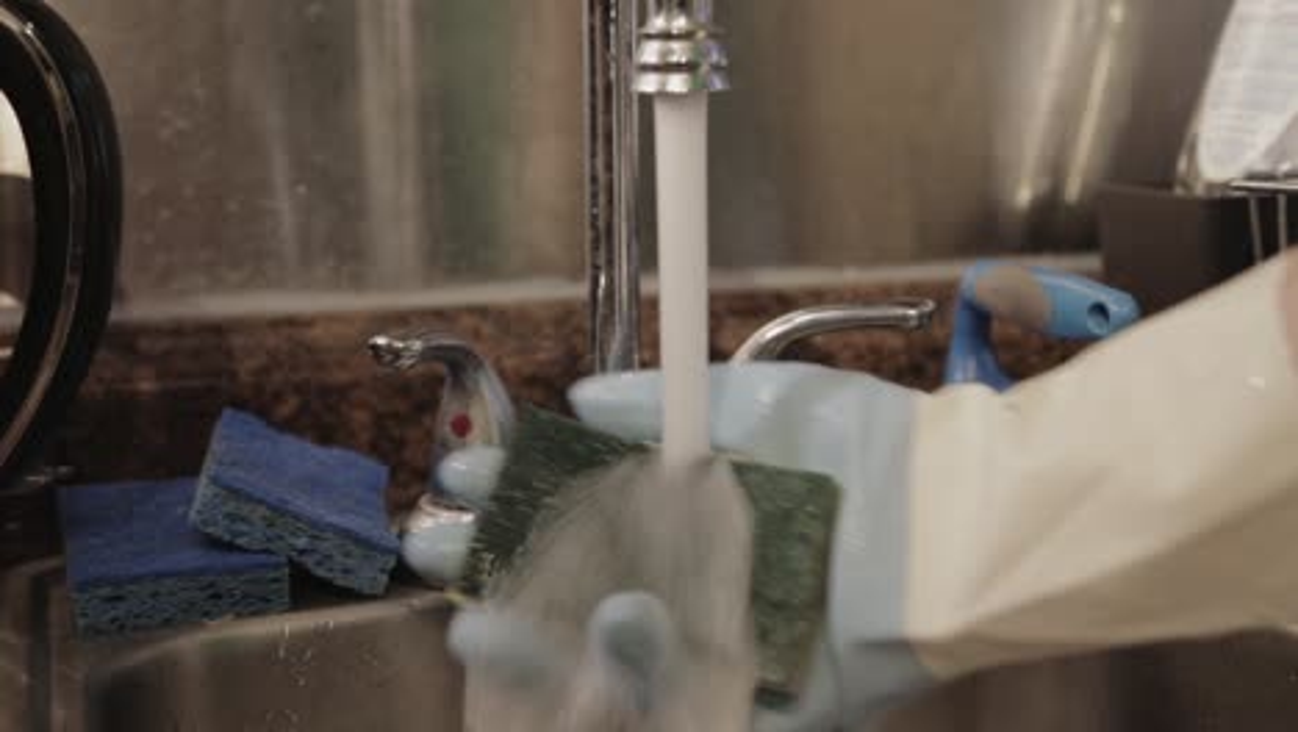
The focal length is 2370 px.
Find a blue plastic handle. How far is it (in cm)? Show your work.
Pixel: (1030, 311)
Opposite edges: (952, 331), (1130, 295)
Size in pixels = sqrt((1130 - 952)^2 + (331 - 295)^2) = 182 px
Physical size ≈ 9.0 cm
Depth = focal length * physical size / size in pixels = 2370 * 9.0 / 182 = 117.2 cm
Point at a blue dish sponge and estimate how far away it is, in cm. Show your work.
Pixel: (156, 561)
Opposite edges: (65, 533), (287, 600)
Size in pixels = sqrt((287 - 65)^2 + (600 - 533)^2) = 232 px
Physical size ≈ 11.1 cm
Depth = focal length * physical size / size in pixels = 2370 * 11.1 / 232 = 113.4 cm
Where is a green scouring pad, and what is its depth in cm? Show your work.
Pixel: (772, 517)
Opposite edges: (503, 475), (825, 578)
Size in pixels = sqrt((825 - 503)^2 + (578 - 475)^2) = 338 px
Physical size ≈ 13.7 cm
Depth = focal length * physical size / size in pixels = 2370 * 13.7 / 338 = 96.1 cm
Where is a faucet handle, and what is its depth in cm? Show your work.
Pixel: (833, 323)
Opposite edges: (730, 359), (936, 303)
Size in pixels = sqrt((936 - 730)^2 + (359 - 303)^2) = 213 px
Physical size ≈ 10.7 cm
Depth = focal length * physical size / size in pixels = 2370 * 10.7 / 213 = 119.1 cm
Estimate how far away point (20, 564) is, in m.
1.222
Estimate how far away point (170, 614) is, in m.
1.141
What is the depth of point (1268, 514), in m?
0.894
